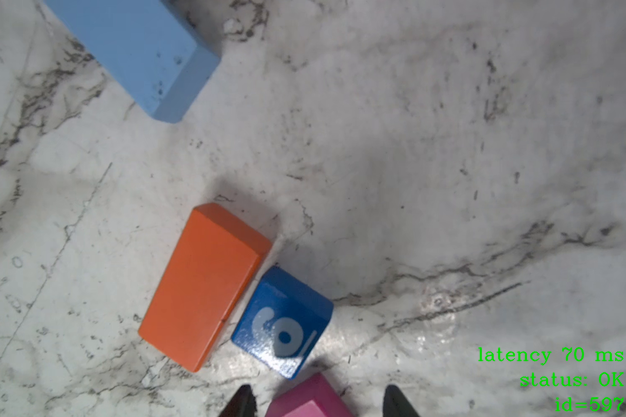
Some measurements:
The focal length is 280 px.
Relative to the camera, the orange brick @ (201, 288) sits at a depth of 4 inches.
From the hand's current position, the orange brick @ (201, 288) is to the left.
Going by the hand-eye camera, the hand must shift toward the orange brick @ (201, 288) up.
